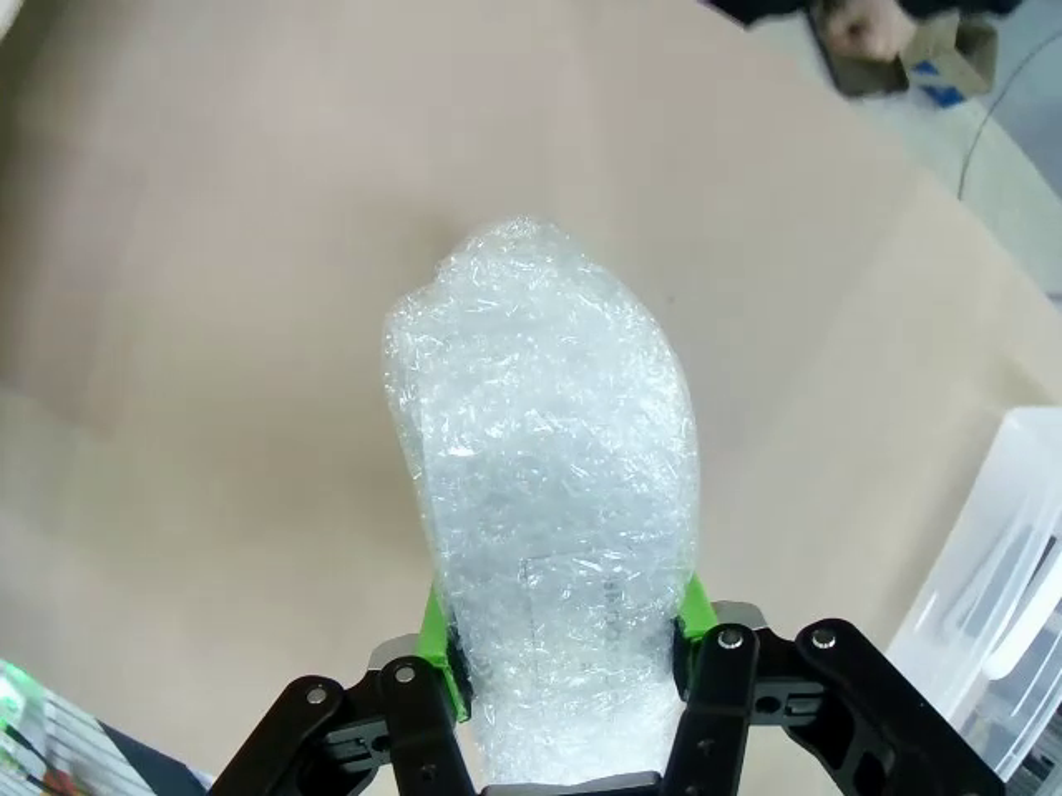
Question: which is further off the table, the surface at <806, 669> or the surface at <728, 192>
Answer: the surface at <806, 669>

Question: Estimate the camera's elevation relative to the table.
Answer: 12.1 inches

